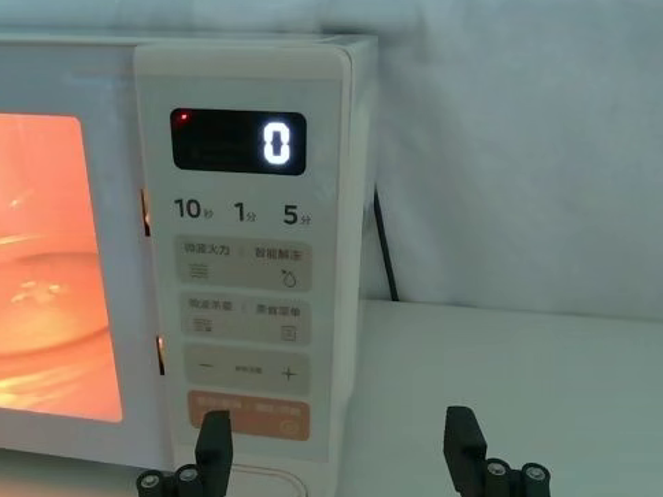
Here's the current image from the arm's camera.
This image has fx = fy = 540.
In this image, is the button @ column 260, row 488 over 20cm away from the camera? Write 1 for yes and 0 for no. 1
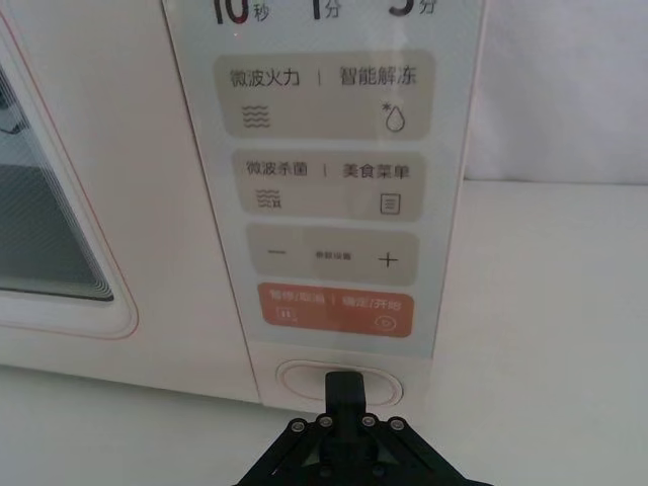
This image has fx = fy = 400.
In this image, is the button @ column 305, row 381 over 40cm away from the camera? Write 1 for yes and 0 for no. 0
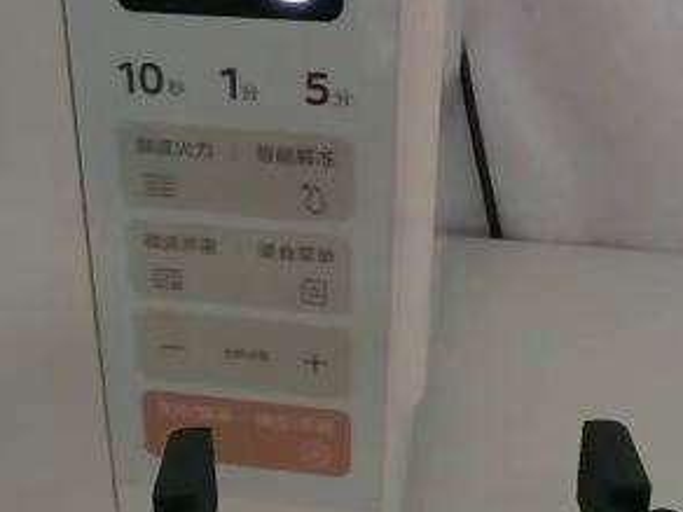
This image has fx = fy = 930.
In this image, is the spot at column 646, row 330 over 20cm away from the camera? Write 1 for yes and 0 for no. 1
